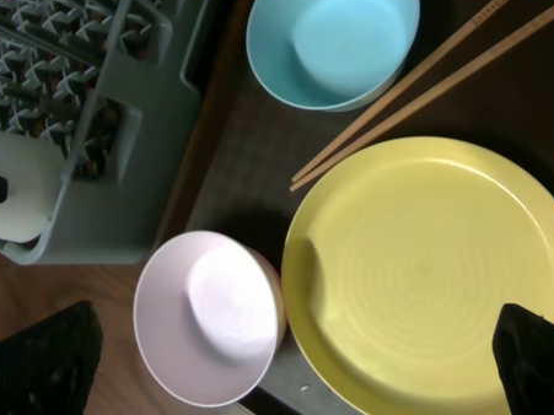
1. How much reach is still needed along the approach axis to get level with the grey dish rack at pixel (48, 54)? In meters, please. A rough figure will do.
approx. 0.36 metres
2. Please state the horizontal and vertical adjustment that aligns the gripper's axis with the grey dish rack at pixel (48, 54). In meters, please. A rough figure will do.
left 0.26 metres; up 0.03 metres
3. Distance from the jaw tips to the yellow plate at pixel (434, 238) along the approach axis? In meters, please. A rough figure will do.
approx. 0.16 metres
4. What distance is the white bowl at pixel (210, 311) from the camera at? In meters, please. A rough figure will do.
approx. 0.32 metres
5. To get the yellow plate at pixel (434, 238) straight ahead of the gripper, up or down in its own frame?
down
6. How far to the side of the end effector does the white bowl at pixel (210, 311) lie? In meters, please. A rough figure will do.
left 0.07 metres
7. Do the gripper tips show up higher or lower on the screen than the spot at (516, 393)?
higher
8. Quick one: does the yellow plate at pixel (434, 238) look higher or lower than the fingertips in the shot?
higher
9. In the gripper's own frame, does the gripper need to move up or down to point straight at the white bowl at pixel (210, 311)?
down
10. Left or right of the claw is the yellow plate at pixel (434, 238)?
right
